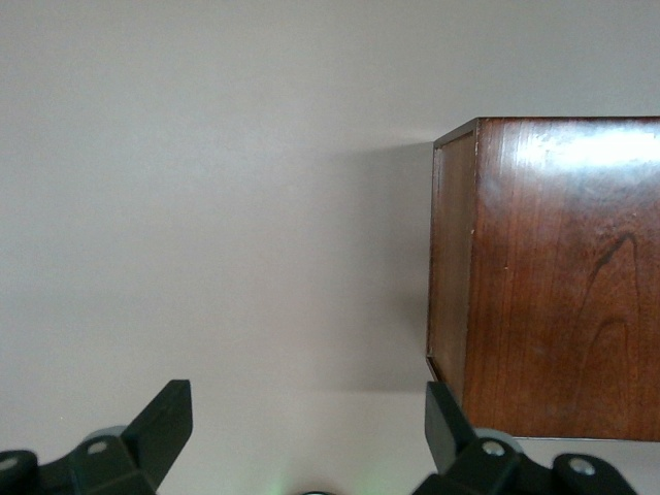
For the fingers to point straight at the box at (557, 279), how much horizontal and vertical travel is needed?
=> right 242 millimeters, then up 12 millimeters
What's the approach distance from the fingertips to the box?
=> 249 millimeters
